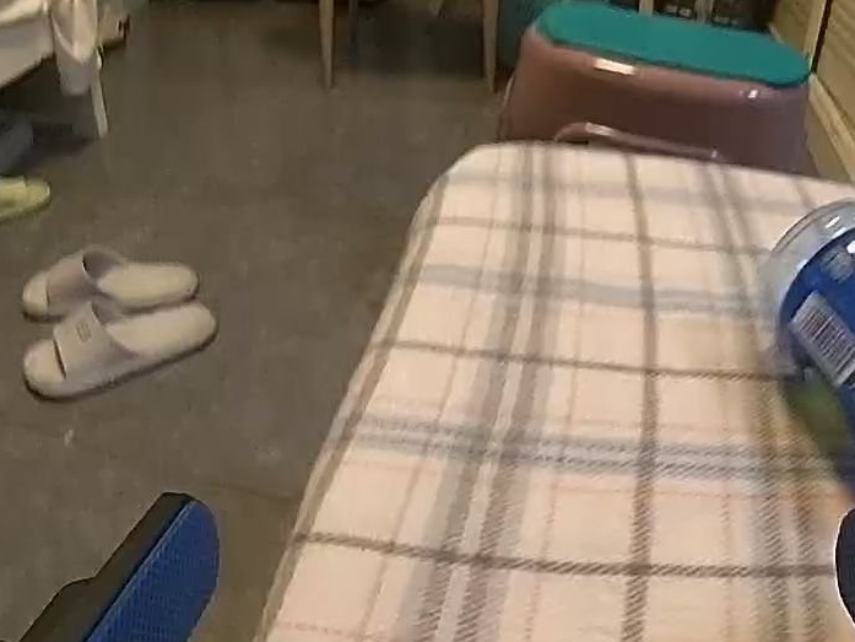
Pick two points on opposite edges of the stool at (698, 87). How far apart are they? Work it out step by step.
True span ≈ 31.0 cm
Edge pixels: (518, 67), (806, 100)
Apparent span = √((806 − 518)² + (100 − 67)²) = 290 px
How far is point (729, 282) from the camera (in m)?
0.341
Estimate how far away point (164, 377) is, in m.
0.964
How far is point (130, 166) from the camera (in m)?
1.443
